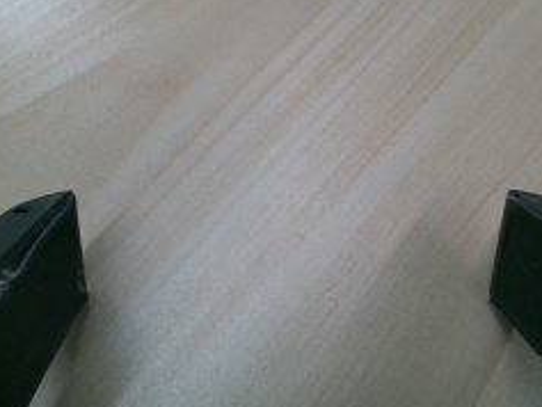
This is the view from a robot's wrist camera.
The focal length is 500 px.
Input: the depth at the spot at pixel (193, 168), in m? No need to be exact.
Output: Maybe 0.12 meters.
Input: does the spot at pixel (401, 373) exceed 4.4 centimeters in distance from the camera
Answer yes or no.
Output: Yes.
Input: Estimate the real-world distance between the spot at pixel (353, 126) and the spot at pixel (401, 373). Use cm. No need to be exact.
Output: approx 6 centimeters
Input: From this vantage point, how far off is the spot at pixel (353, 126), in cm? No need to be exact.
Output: Maybe 12 centimeters.
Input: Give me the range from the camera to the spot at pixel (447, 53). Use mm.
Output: I'd estimate 136 millimeters.
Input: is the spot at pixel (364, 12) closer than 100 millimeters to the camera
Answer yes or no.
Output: No.
